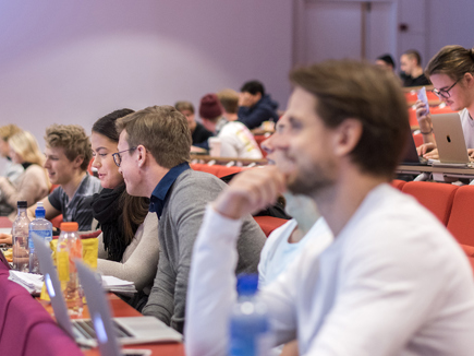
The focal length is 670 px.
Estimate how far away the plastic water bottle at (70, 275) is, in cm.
203.3
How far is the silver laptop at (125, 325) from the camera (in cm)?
162.3
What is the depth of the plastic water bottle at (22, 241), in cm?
285.2
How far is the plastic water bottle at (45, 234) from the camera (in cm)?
267.9
